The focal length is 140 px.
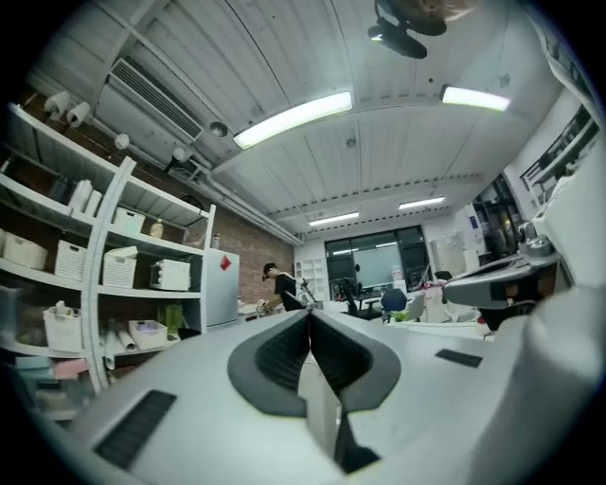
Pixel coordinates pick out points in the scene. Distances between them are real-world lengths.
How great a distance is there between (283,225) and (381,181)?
9.365 feet

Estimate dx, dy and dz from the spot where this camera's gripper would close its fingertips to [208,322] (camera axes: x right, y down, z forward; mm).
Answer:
(-1010, 796, 1072)

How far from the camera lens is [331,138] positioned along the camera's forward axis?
1.679 metres

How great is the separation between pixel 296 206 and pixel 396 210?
295.8cm

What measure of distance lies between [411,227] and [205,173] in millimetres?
5390

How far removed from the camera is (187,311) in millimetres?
1164

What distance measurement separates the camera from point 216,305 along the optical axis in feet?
4.352

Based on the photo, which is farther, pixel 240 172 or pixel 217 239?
pixel 240 172

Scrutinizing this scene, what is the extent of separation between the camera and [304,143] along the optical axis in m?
1.734

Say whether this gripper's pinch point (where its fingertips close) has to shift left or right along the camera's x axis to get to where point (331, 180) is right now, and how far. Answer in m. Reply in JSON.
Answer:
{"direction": "right", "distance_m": 0.464}

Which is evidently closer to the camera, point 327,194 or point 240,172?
point 240,172

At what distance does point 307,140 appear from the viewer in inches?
66.59

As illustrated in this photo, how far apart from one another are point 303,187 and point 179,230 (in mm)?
2166

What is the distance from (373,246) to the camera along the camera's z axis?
14.293 ft

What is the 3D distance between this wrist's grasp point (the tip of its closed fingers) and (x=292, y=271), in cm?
467.8

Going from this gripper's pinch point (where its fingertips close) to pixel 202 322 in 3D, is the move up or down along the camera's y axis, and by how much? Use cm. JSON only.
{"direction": "down", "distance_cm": 72.8}

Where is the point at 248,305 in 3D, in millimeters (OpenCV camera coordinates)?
(-1051, 1192, 2363)

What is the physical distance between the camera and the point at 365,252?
4400mm

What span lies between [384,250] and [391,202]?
1.623m

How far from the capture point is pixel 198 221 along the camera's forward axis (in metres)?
1.417

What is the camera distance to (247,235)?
9.642 ft

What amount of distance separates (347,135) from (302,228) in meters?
3.195

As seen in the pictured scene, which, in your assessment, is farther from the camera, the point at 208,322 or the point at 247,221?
the point at 247,221

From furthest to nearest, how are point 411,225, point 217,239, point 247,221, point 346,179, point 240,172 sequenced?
point 411,225 → point 247,221 → point 346,179 → point 240,172 → point 217,239

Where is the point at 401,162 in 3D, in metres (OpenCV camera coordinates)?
(1.651, -1.358, 2.053)

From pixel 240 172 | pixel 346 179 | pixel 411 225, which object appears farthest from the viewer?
pixel 411 225

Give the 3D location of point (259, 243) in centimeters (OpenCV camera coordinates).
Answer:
(-110.3, 9.2, 329.7)
